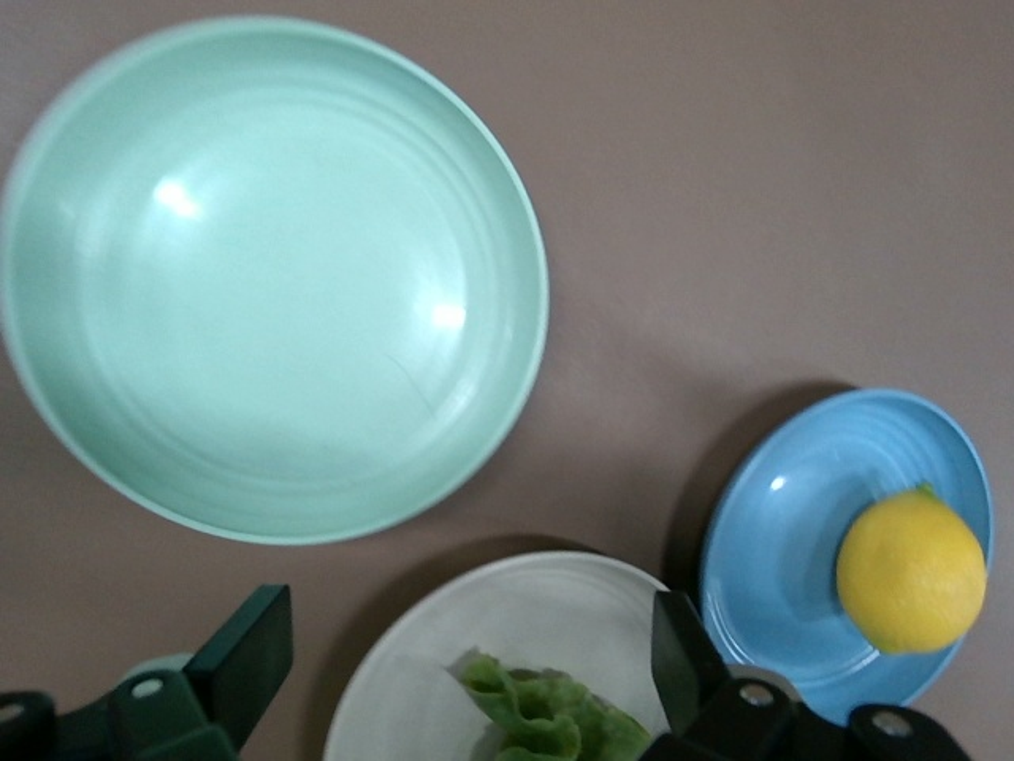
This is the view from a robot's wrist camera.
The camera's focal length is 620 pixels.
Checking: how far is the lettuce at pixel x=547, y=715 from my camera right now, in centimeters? Roughly 29.0 cm
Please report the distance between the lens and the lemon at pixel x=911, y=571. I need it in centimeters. Roughly 30.8 cm
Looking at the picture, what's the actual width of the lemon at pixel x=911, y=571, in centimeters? Roughly 7.5 cm
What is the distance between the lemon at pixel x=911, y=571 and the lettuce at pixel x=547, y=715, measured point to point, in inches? Roughly 7.7 in
